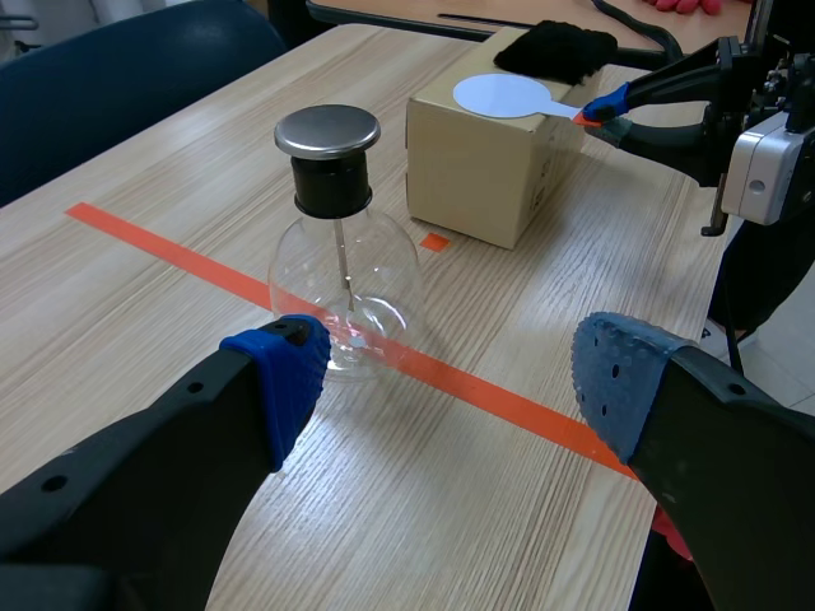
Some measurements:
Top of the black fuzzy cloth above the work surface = 118 millimeters
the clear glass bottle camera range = 272 millimeters
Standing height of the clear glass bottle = 154 millimeters
